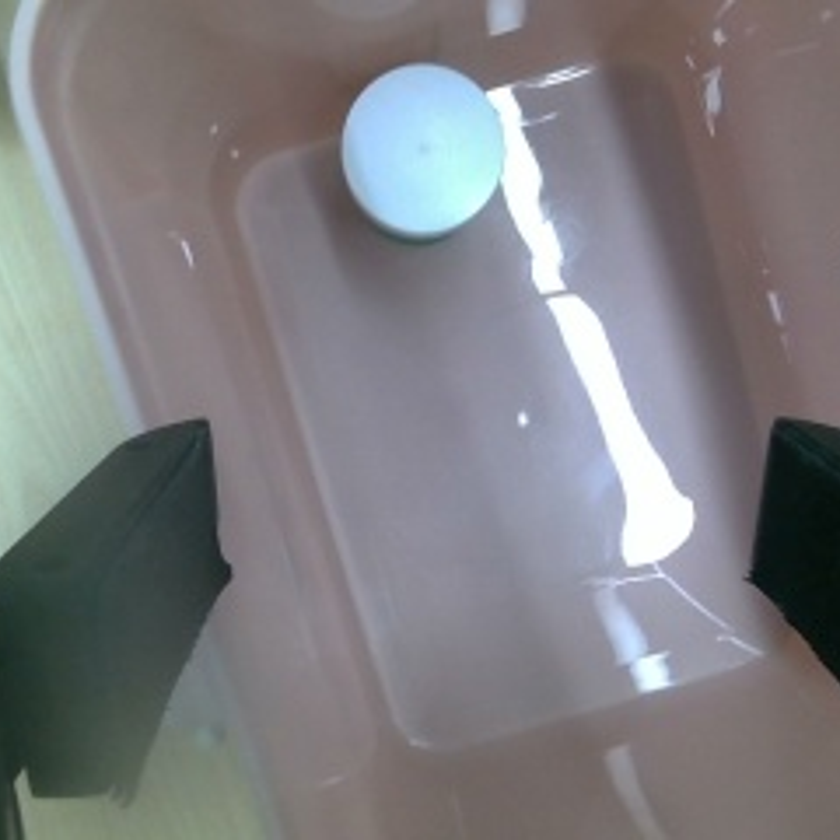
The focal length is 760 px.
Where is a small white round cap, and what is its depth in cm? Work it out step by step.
Location: (425, 148)
Edges: (361, 210), (482, 89)
Size in the image = √((482 - 361)² + (210 - 89)²) = 171 px
Physical size ≈ 4.1 cm
Depth = focal length × physical size / size in the image = 760 × 4.1 / 171 = 18.2 cm
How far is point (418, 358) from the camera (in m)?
0.24
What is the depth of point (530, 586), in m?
0.25
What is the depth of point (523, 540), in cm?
25.2
